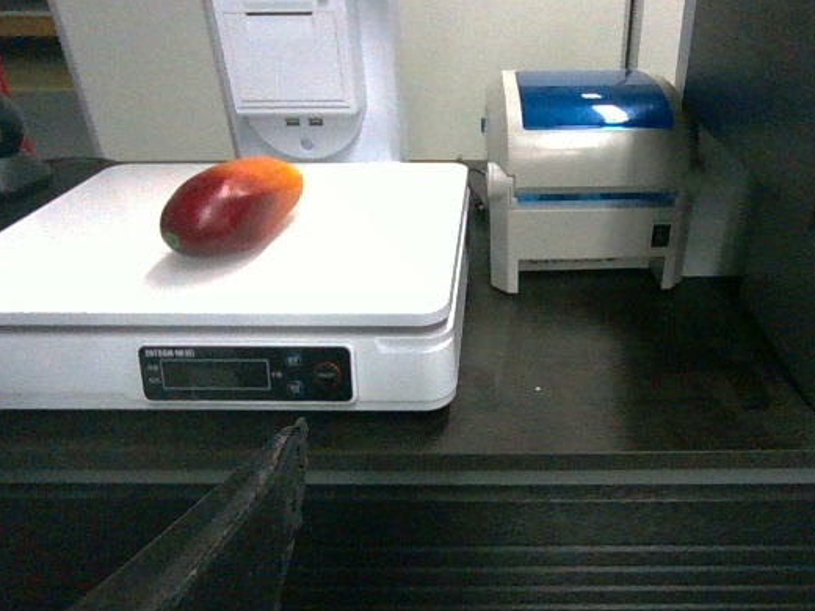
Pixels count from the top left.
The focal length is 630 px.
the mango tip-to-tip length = 9 cm.
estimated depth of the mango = 41 cm.
